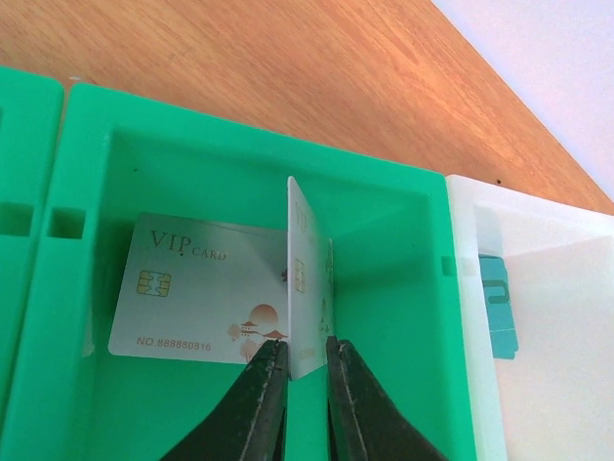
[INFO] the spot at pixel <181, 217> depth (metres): 0.155
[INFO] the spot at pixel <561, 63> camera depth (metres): 0.293
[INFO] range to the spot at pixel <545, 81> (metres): 0.308
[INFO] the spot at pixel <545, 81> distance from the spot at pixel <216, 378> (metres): 0.331
